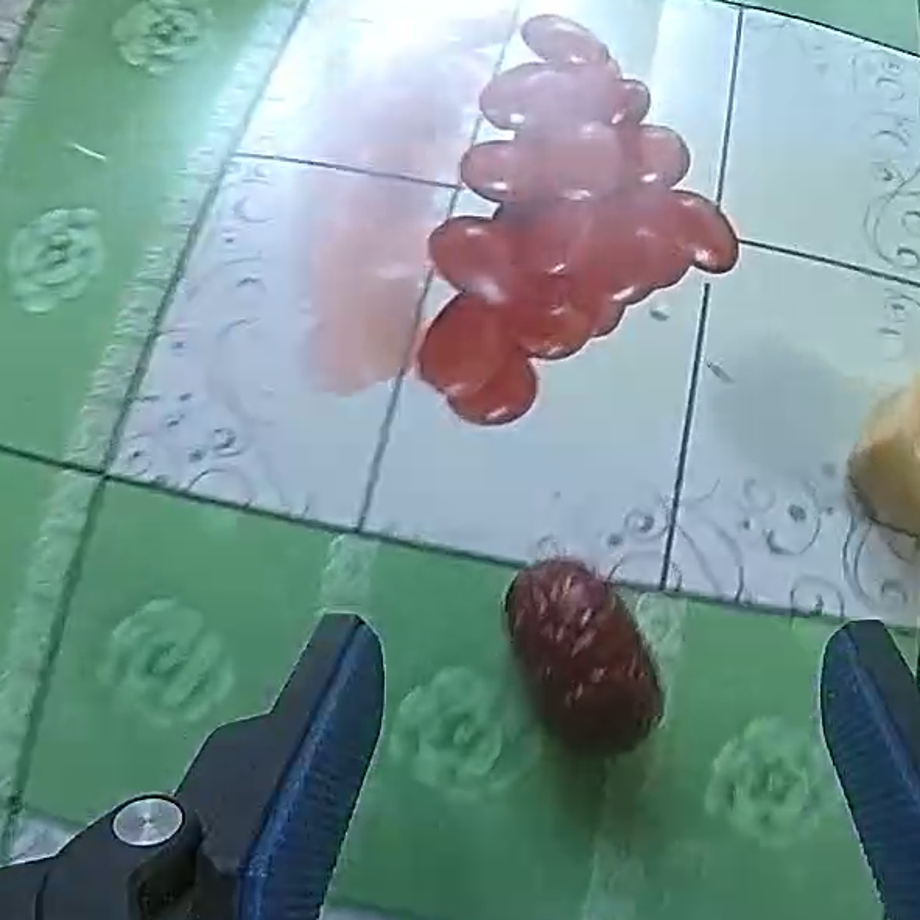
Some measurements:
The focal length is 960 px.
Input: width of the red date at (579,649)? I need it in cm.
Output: 1.7
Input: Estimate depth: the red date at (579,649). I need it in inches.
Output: 5.2
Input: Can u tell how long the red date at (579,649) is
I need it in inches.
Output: 1.2
